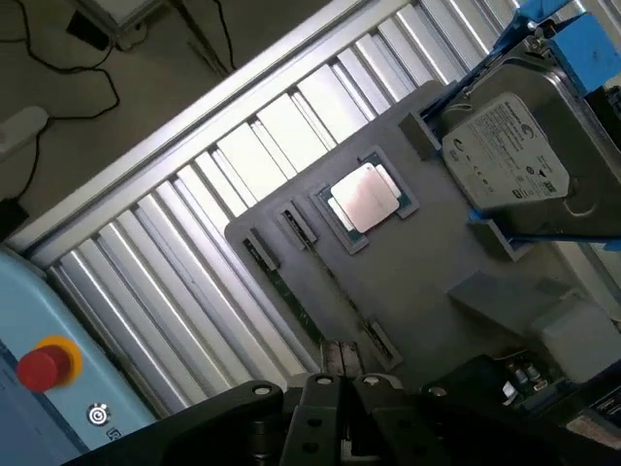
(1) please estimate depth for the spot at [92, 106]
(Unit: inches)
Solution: 46.5 in.
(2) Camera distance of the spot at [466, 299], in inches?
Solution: 10.5 in.
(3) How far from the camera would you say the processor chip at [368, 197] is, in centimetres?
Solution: 28.4 cm.
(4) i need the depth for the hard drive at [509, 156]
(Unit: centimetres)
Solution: 20.9 cm.
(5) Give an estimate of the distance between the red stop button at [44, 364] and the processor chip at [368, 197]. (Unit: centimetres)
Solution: 25.1 cm.
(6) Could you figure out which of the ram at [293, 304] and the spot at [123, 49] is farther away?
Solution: The spot at [123, 49].
